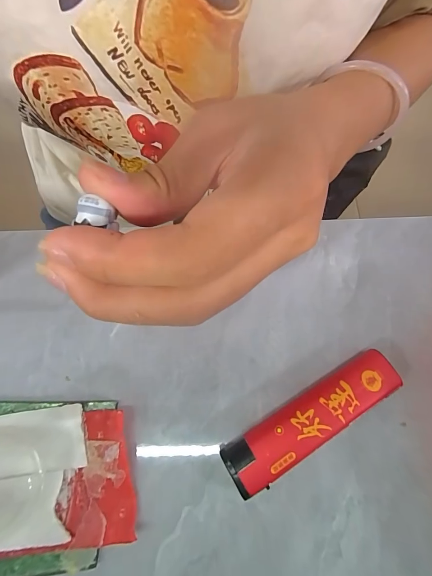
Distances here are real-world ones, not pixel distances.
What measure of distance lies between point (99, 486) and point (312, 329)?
10.9 centimetres

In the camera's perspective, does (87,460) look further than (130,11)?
No

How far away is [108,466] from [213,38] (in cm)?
20.1

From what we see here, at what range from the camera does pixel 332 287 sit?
146 mm

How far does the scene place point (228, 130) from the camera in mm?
102

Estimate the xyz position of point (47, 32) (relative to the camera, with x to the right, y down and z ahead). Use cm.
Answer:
(-8.4, -12.8, 15.1)

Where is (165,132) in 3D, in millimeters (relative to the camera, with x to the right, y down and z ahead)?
(-32, -97, 188)

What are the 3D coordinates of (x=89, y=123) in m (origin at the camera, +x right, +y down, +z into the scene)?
(-0.079, -0.104, 0.190)

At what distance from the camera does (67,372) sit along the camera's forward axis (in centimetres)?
13.5

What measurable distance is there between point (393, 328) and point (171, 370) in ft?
0.340

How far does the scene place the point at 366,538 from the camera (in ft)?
0.372

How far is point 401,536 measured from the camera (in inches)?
4.47

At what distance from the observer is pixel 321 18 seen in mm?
147

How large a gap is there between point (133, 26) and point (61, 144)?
0.528 ft

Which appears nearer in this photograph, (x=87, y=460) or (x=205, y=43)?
(x=87, y=460)

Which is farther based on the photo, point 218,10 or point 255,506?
point 218,10

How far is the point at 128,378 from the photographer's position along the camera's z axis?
0.440 feet

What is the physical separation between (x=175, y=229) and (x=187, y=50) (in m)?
0.131

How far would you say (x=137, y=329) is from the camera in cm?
14.0

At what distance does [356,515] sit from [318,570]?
0.024 metres

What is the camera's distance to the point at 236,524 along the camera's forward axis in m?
0.116
